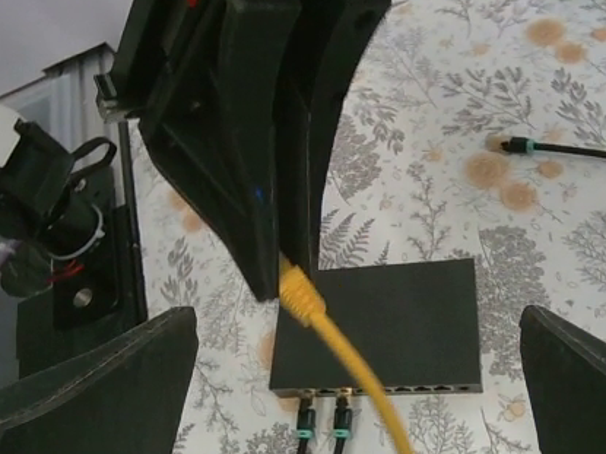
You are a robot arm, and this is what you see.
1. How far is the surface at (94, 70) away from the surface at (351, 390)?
578 millimetres
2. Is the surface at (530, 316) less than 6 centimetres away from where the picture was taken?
No
